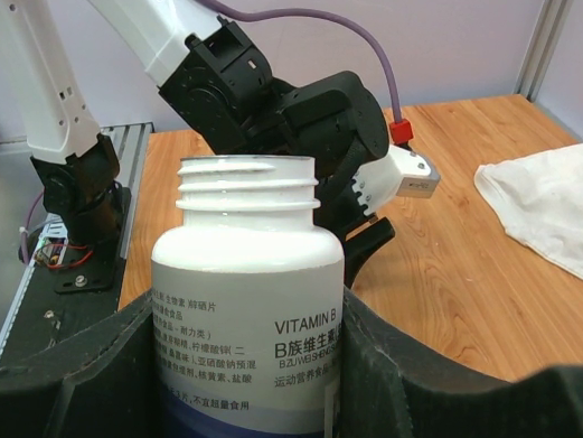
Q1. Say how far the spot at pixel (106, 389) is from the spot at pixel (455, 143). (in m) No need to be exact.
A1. ~0.74 m

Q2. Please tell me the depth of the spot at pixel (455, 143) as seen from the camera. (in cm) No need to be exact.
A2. ~74 cm

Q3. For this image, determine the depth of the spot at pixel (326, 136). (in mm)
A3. ~330 mm

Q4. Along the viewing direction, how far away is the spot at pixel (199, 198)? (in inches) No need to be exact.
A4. ~4 in

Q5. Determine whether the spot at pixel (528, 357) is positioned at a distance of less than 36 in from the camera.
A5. Yes

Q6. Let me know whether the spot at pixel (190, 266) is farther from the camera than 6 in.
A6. No

